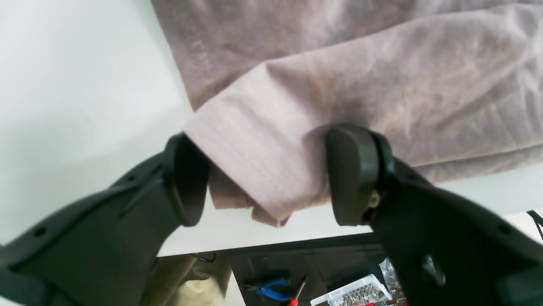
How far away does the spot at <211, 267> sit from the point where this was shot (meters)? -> 0.564 meters
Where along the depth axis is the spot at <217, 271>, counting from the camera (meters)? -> 0.568 meters
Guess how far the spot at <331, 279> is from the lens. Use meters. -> 0.540 meters
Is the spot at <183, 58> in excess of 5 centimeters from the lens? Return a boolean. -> True
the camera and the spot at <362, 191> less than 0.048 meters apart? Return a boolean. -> False
